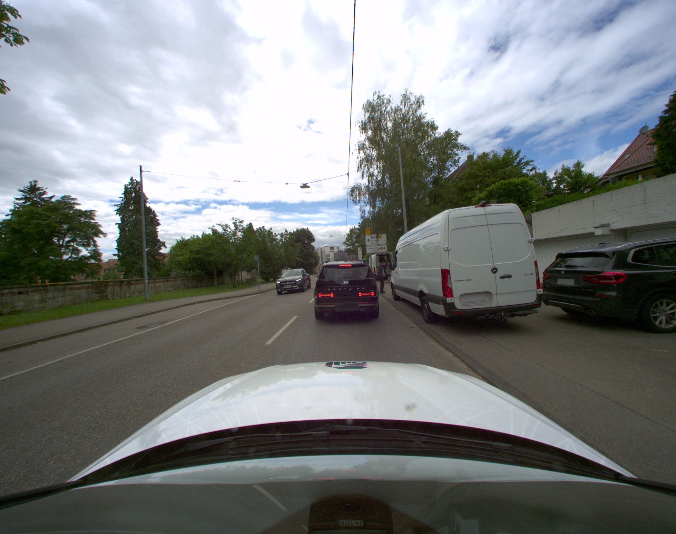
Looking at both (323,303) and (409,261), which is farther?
(409,261)

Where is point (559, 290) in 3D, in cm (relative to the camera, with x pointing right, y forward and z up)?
(446, 520, -50)

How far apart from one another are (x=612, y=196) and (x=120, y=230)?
2396 inches

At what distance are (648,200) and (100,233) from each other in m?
58.7

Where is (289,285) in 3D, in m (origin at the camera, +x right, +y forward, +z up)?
(-3.56, 16.73, -1.30)

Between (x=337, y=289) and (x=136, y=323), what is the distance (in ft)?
25.9

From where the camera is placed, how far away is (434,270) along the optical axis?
553 cm

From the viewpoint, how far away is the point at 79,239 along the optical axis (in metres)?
43.7

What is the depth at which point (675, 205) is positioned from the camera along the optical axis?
7024mm

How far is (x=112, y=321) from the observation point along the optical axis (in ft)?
30.6

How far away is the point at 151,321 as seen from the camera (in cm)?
954

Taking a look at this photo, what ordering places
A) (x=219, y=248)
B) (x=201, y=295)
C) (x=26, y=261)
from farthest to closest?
(x=26, y=261) → (x=219, y=248) → (x=201, y=295)

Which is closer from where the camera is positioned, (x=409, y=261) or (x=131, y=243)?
(x=409, y=261)

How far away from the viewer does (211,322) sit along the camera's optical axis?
26.2ft

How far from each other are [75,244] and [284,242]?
3836 centimetres

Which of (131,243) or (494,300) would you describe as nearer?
(494,300)

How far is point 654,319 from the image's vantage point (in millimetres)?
4479

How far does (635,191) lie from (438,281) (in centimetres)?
812

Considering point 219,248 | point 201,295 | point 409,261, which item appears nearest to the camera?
point 409,261

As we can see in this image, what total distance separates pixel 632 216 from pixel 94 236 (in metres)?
59.5

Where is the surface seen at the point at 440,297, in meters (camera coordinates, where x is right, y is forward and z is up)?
(2.08, 5.40, -0.68)

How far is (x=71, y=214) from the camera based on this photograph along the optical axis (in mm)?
37258

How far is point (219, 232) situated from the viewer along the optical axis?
22.6 meters
